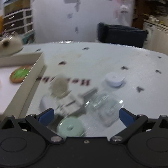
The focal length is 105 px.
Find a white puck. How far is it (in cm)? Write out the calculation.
Location: (114, 79)
Endpoints: (104, 77), (124, 81)
Size in pixels = sqrt((124 - 104)^2 + (81 - 77)^2) = 20 px
Physical size ≈ 5.8 cm
Distance = focal length * physical size / size in pixels = 105 * 5.8 / 20 = 30.4 cm
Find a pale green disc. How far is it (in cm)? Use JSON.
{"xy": [70, 127], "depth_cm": 18.0}
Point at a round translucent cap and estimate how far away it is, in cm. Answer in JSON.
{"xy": [59, 86], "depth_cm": 24.6}
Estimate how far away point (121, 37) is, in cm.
66.1
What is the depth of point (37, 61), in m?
0.297
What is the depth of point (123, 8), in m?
0.816
